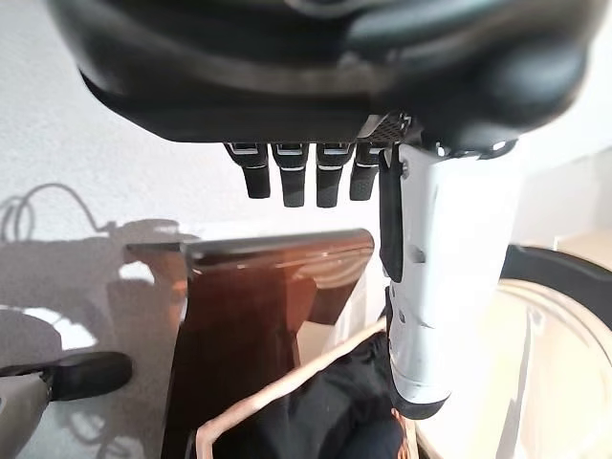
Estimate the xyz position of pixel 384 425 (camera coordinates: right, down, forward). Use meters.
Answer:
(0.074, 0.216, 0.333)

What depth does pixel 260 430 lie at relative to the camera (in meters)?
0.262

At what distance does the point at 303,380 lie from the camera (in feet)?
0.982

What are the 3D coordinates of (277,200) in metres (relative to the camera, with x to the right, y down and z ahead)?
(-0.098, -0.063, 0.794)

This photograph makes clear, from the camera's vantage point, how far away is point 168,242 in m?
0.621

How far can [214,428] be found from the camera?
0.246m

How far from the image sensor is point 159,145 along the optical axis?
634 millimetres

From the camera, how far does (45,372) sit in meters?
0.440

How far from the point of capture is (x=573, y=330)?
35.5 centimetres

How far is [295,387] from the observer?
0.959 ft

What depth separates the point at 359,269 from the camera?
1.584 ft
